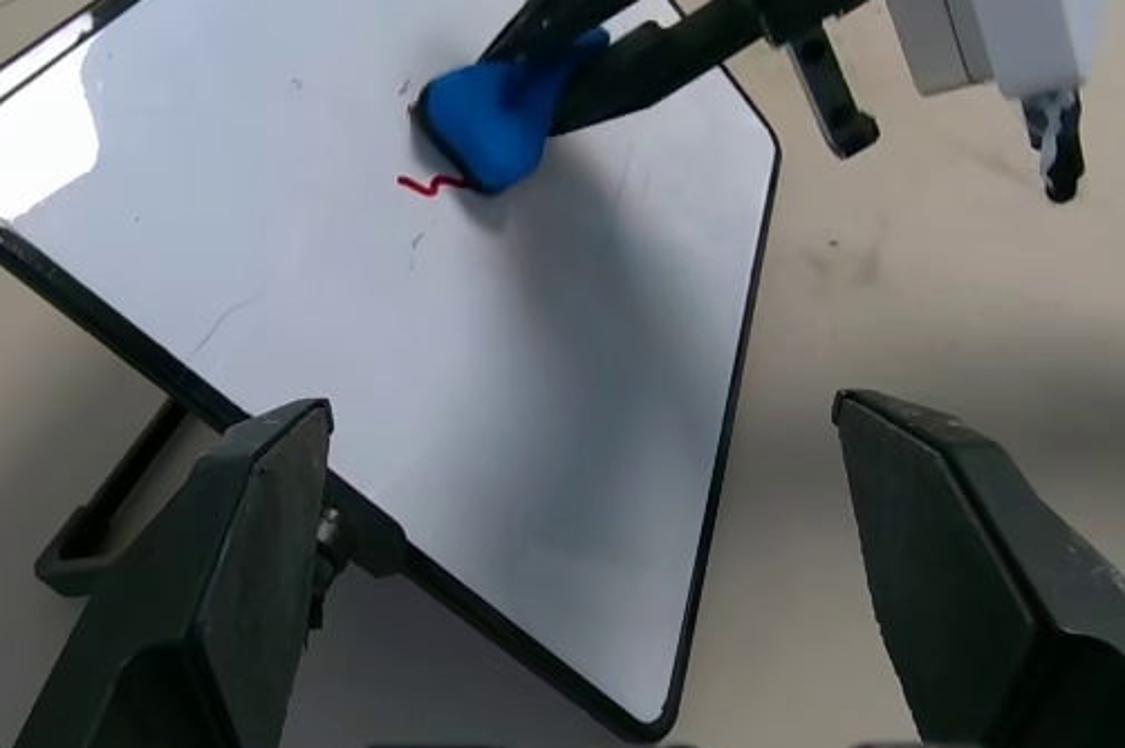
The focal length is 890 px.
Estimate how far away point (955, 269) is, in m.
0.358
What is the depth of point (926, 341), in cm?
32.8
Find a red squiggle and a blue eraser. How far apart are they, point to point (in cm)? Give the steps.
Red squiggle: pixel (440, 180), depth: about 23.5 cm
Blue eraser: pixel (485, 113), depth: about 23.5 cm
Offset in the image plane: about 2.1 cm
Depth offset = 23.5 - 23.5 = 0.0 cm
Total distance = sqrt(offset in the image plane^2 + depth offset^2) = sqrt(2.1^2 + 0.0^2) = 2.1 cm
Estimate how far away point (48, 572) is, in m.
0.223
